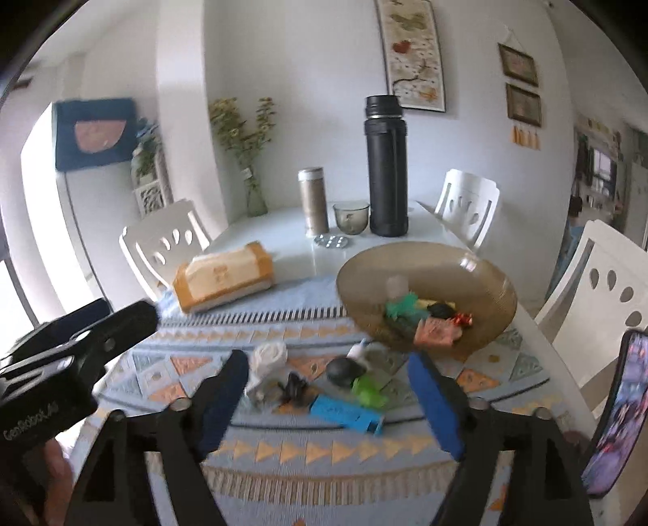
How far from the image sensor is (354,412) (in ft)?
0.777

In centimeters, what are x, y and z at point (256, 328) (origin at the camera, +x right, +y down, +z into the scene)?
(-11.2, 6.5, 38.3)

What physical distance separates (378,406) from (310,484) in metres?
0.108

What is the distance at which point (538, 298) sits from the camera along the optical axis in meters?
1.292

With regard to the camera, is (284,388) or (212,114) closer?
(284,388)

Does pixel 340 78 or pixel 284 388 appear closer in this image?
pixel 284 388

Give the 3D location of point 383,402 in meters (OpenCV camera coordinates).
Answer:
(0.060, 0.122, 0.242)

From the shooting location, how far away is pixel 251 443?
221mm

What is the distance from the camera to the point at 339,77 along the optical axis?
0.733 meters

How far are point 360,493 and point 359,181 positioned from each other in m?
1.032

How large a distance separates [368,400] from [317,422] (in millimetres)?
60

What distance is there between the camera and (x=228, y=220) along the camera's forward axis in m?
0.910

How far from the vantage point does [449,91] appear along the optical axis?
0.725 meters

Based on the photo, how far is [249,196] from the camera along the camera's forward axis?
0.963 metres

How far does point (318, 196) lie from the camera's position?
63.5 cm

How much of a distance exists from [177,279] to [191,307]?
0.057 meters

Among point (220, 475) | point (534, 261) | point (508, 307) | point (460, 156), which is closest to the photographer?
point (220, 475)
